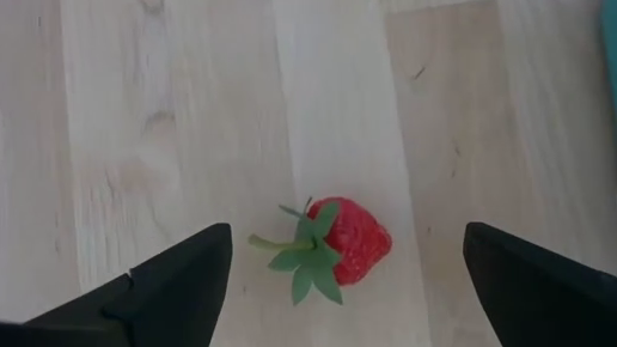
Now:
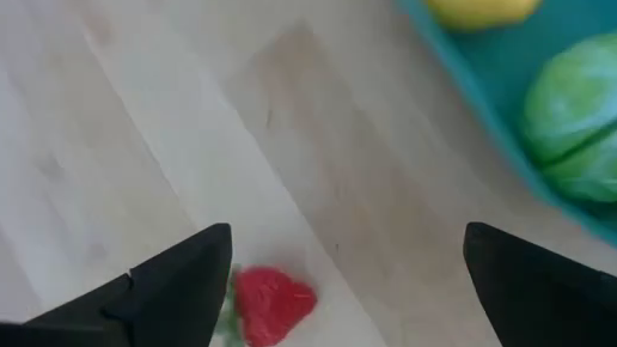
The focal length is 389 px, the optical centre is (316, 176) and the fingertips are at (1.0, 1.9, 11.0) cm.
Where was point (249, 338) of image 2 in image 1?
[336, 270]
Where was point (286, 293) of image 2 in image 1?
[374, 240]
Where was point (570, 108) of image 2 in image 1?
out of view
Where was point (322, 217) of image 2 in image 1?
[426, 194]
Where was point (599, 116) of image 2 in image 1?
out of view
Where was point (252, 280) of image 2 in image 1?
[350, 213]
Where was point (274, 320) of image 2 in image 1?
[359, 258]
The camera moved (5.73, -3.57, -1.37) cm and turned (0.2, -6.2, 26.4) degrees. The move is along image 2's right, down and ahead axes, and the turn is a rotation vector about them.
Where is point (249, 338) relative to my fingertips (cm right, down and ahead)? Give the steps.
Same point in image 1: (336, 270)
Lens distortion: small
Without the rotation = (336, 270) rotated by (-0.2, 6.2, -26.4) degrees = (418, 244)
Parallax in x = 418 - 249 = 169 px
Pixels from centre = 418 - 316 = 102 px
Depth = (focal length * move right - pixels from centre * move ahead) / parallax = (389 * 5.73 - 102 * (-1.37)) / 169 = (2228.97 - (-139.74)) / 169 = 2368.71 / 169 = 14.0 cm
Right of the camera = (x - centre x) * depth / focal length = (249 - 316) * 14.0 / 389 = -2.4 cm
Down from the camera = (y - centre y) * depth / focal length = (338 - 176) * 14.0 / 389 = 5.8 cm
Offset = (right, down, depth) - fingertips = (-2.4, 5.8, 14.0) - (1.0, 1.9, 11.0) = (-3.4, 3.9, 3.0) cm
Between the fingers? no
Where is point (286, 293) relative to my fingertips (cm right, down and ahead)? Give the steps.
Same point in image 1: (374, 240)
Lens distortion: small
Without the rotation = (374, 240) rotated by (-0.2, 6.2, -26.4) degrees = (440, 200)
Parallax in x = 440 - 286 = 154 px
Pixels from centre = 440 - 316 = 124 px
Depth = (focal length * move right - pixels from centre * move ahead) / parallax = (389 * 5.73 - 124 * (-1.37)) / 154 = (2228.97 - (-169.88)) / 154 = 2398.85 / 154 = 15.6 cm
Right of the camera = (x - centre x) * depth / focal length = (286 - 316) * 15.6 / 389 = -1.2 cm
Down from the camera = (y - centre y) * depth / focal length = (293 - 176) * 15.6 / 389 = 4.7 cm
Offset = (right, down, depth) - fingertips = (-1.2, 4.7, 15.6) - (1.0, 1.9, 11.0) = (-2.2, 2.8, 4.6) cm
Between the fingers? no
